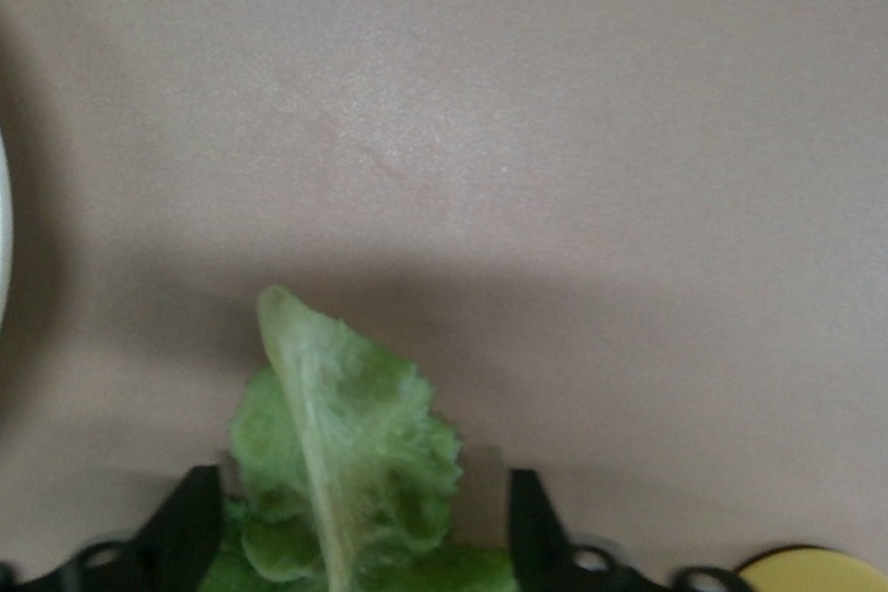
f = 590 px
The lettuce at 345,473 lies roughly 2.2 centimeters from the fingertips.
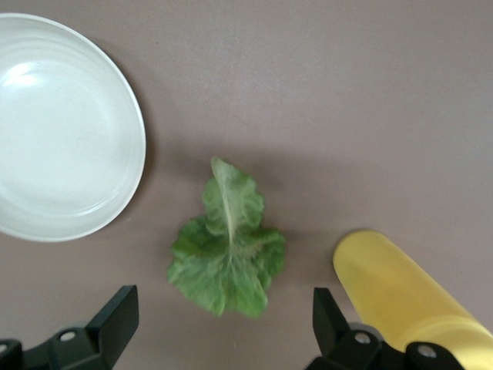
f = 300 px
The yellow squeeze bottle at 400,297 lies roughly 12.5 centimeters from the fingertips.
